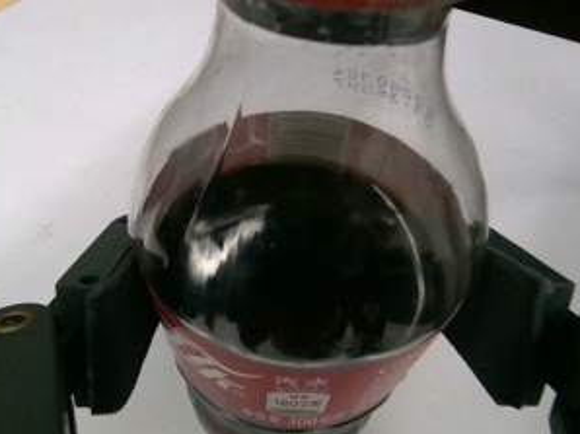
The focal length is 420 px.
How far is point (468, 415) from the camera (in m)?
0.180
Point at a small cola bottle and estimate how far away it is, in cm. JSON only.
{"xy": [306, 228], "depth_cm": 6.6}
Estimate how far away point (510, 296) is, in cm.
8.0
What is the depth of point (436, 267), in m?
0.072
